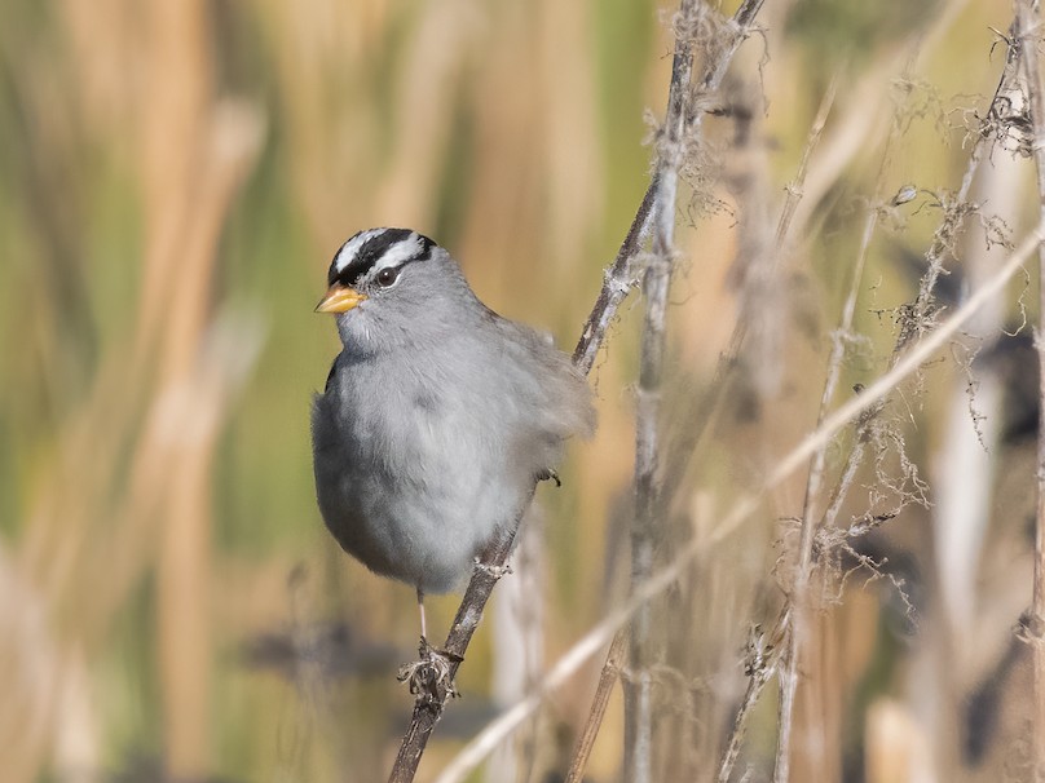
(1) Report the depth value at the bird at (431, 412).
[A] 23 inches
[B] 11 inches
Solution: A
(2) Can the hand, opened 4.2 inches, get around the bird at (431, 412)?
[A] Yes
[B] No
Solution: A
